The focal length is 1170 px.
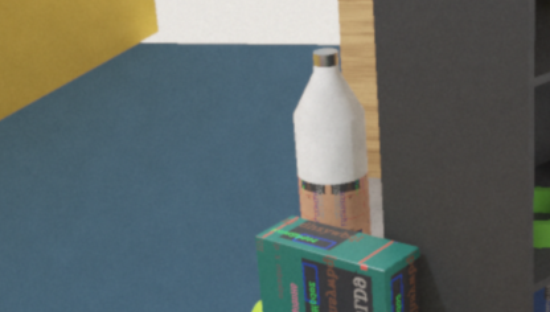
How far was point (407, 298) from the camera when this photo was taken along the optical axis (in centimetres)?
113.1

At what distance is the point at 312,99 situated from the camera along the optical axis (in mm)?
1422

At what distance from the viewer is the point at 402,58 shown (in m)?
1.084

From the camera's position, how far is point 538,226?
1109 millimetres

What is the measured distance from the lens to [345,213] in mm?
1453
